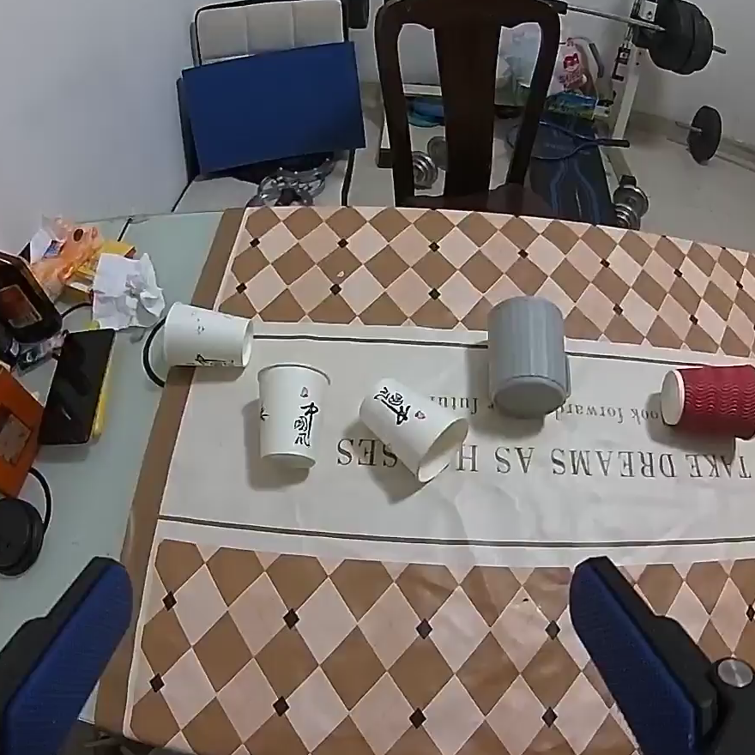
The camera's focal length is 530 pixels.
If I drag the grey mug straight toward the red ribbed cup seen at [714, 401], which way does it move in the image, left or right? Right.
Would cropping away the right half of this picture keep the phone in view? Yes.
